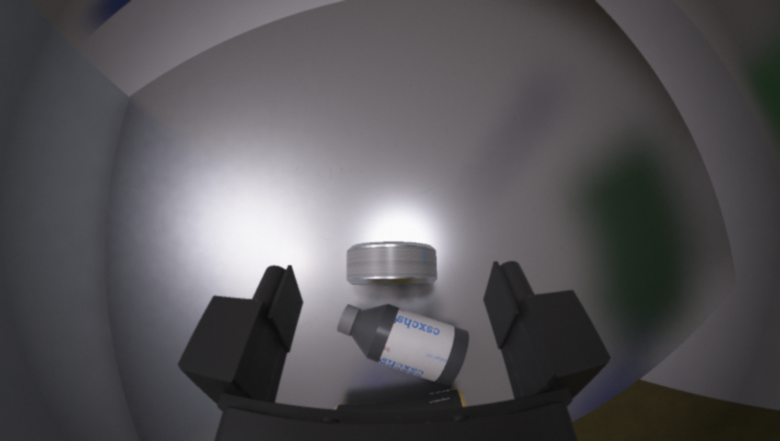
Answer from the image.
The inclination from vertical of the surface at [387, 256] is 88°.
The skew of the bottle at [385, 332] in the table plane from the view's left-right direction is 20°.
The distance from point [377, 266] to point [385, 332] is 6.2 cm.
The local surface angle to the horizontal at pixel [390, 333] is 12°.
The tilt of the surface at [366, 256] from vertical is 63°.
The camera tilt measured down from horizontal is 75°.
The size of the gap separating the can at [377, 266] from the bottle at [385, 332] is 1.9 cm.
